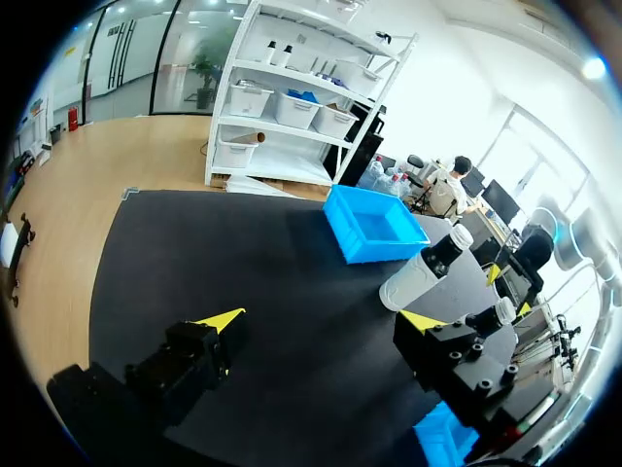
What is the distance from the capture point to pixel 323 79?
43.60 inches

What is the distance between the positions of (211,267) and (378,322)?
29.7 cm

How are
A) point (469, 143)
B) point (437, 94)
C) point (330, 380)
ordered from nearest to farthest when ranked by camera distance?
point (330, 380)
point (437, 94)
point (469, 143)

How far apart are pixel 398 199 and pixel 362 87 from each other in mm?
1195

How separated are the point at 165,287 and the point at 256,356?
159 mm

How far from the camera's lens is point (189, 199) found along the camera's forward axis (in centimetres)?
34.2

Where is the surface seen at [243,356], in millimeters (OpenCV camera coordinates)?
(-98, 152, 216)

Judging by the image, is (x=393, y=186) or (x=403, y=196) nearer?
(x=393, y=186)

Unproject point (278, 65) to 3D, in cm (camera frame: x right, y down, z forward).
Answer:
(-27.6, -113.8, 98.1)

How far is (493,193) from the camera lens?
1975mm

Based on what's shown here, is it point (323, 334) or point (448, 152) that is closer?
point (323, 334)

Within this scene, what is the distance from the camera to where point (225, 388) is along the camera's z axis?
0.177 m

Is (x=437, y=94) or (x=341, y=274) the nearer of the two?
(x=341, y=274)

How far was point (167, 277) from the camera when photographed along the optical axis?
9.18 inches

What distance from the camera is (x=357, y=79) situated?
112.5 centimetres

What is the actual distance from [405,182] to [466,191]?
92.8 cm

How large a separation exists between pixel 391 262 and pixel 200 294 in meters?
0.401

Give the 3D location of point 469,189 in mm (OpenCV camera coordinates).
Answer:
(1887, -608, 2026)

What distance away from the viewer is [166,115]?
195.9 centimetres

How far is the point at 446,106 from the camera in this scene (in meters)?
1.833

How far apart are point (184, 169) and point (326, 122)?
127.0 cm

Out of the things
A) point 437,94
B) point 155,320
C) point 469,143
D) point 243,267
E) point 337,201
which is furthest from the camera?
point 469,143

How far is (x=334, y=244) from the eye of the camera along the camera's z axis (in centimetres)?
42.5
